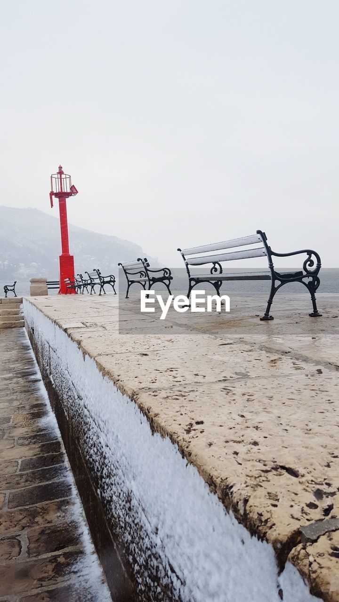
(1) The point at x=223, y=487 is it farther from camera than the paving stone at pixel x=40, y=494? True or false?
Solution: False.
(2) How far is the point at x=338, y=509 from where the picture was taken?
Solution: 188.3 centimetres.
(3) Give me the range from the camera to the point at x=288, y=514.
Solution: 186.9 centimetres.
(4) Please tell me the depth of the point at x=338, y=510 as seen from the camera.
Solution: 188.1 centimetres.
